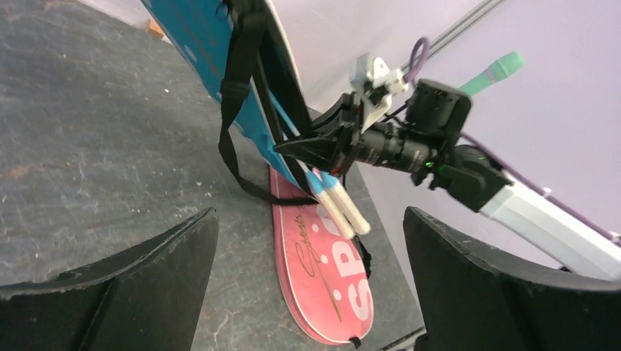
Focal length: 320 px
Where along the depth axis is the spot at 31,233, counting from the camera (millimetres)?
341

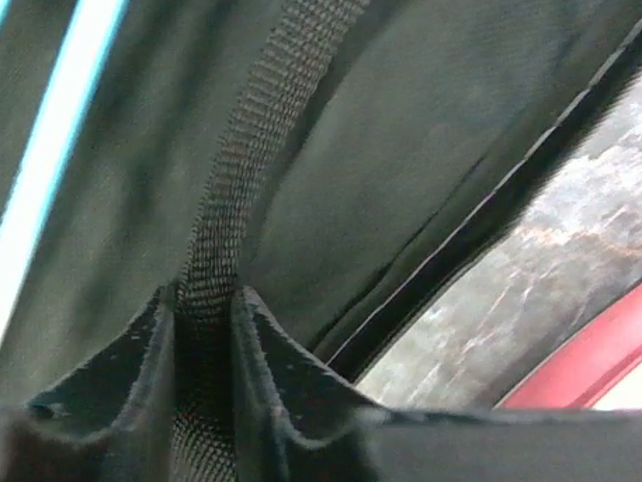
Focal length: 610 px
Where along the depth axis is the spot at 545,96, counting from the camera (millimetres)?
175

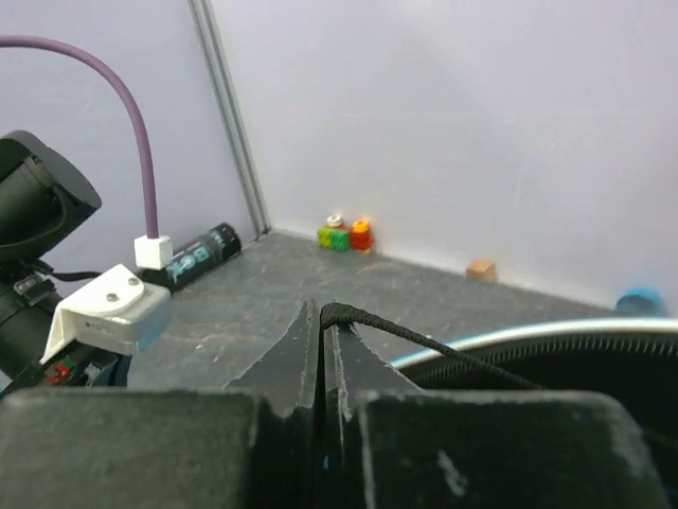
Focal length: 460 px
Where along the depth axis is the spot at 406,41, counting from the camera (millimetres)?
621

